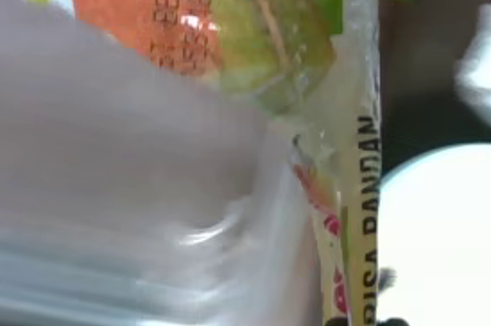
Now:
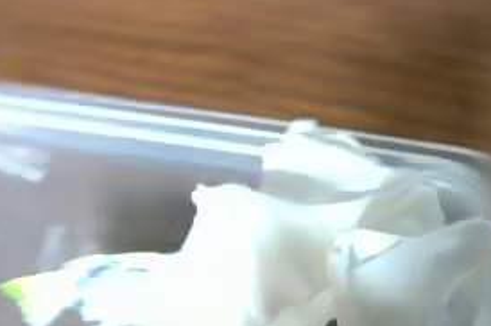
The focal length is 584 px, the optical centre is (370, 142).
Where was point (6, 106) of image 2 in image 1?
out of view
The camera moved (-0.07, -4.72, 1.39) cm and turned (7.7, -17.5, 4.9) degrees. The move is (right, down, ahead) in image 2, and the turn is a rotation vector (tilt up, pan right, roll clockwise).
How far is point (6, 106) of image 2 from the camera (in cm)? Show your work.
Same point in image 1: out of view, so can't triangulate
Depth ~ 30.7 cm
